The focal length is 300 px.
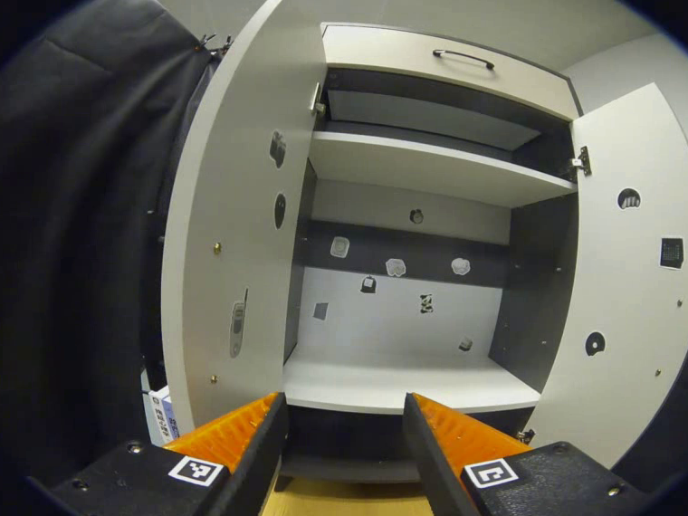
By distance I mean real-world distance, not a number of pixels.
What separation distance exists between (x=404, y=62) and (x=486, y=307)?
1.958 ft

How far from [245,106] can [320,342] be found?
0.587m

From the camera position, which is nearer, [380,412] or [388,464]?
[380,412]

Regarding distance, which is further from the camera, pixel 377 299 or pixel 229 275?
pixel 377 299

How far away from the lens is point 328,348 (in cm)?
62.1

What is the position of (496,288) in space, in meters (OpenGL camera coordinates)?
(0.360, -0.078, -0.613)

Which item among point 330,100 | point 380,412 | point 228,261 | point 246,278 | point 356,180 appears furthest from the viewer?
point 356,180

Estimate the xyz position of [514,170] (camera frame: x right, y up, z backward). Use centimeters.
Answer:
(27.8, 16.7, -39.7)

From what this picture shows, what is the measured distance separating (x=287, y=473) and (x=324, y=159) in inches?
25.06

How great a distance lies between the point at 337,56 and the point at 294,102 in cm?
22.1

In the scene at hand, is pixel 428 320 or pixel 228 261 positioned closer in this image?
pixel 228 261

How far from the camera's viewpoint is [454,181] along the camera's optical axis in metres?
0.515

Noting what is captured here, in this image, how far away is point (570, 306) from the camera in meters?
0.353

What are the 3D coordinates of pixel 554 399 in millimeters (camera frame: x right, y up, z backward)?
(326, -244, -307)

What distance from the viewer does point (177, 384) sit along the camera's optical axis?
0.116 meters

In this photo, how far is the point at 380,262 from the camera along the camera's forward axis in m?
0.634

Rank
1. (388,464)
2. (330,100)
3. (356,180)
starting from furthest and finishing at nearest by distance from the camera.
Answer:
1. (356,180)
2. (330,100)
3. (388,464)

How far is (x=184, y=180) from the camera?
11.6cm

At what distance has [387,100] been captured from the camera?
1.576 ft

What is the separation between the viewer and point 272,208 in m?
0.242

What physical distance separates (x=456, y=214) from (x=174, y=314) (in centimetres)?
63.2

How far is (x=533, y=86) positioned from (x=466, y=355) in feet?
2.205

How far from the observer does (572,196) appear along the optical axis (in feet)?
1.279
